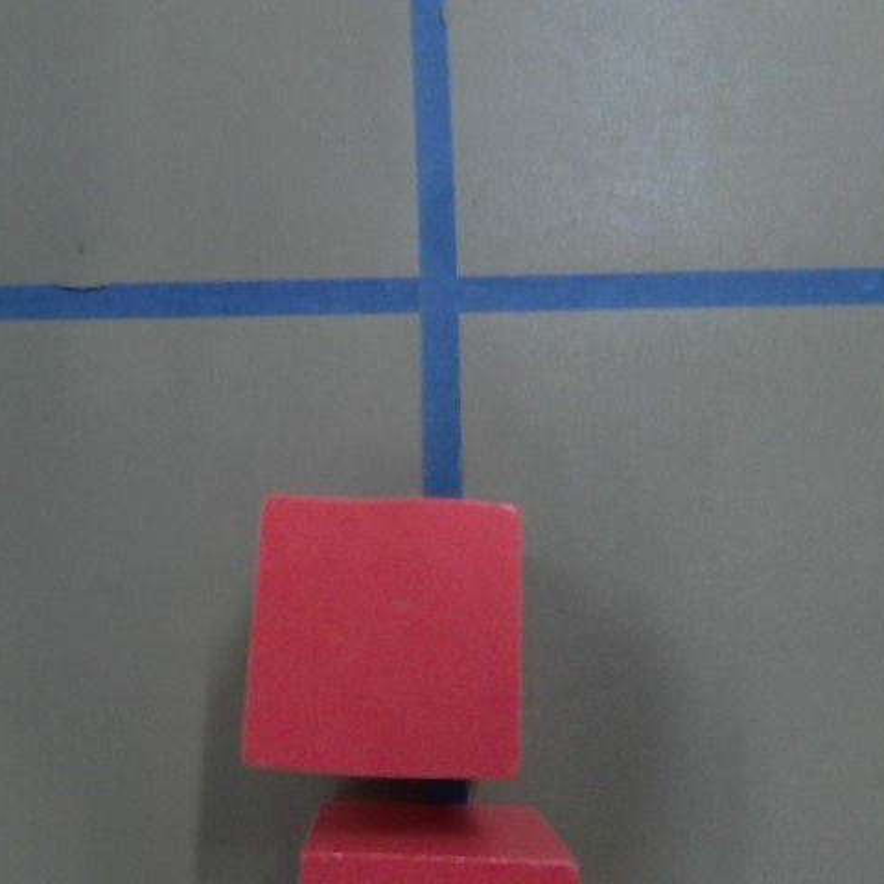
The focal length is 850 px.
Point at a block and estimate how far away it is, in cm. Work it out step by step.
Location: (387, 603)
Endpoints: (380, 775), (387, 499)
Span in the image = sqrt((387 - 380)^2 + (775 - 499)^2) = 276 px
Physical span ≈ 5.1 cm
Depth = focal length * physical span / span in the image = 850 * 5.1 / 276 = 15.7 cm
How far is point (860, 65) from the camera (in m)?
0.230
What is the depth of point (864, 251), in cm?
21.9
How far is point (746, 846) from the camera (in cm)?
19.3
